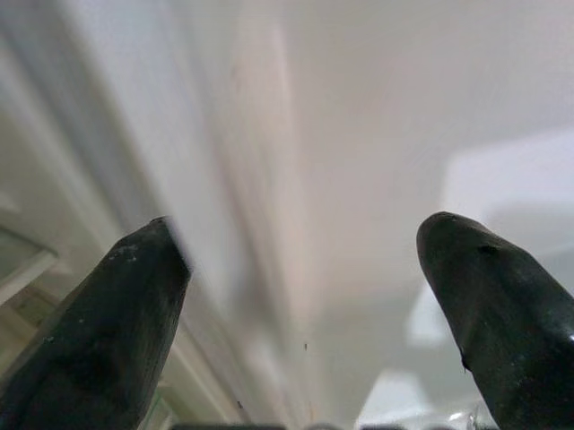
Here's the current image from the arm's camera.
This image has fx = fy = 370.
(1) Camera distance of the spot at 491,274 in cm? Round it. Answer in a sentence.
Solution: Measured from the camera, the spot at 491,274 is 7 centimetres away.
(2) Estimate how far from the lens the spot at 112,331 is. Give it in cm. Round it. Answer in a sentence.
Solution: The spot at 112,331 appears at a camera distance of 6 centimetres.
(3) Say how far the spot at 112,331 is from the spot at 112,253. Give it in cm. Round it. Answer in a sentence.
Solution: The direct distance between the spot at 112,331 and the spot at 112,253 works out to 2 centimetres.
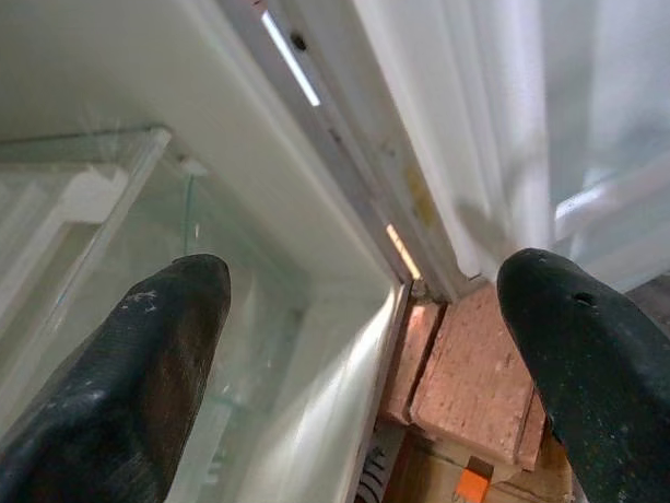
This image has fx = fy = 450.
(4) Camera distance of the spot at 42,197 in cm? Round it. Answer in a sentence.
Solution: Measured from the camera, the spot at 42,197 is 24 centimetres away.
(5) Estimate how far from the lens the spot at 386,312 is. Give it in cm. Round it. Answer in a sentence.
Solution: The spot at 386,312 appears at a camera distance of 42 centimetres.
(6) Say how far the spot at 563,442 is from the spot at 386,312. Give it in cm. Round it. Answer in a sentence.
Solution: The direct distance between the spot at 563,442 and the spot at 386,312 works out to 34 centimetres.
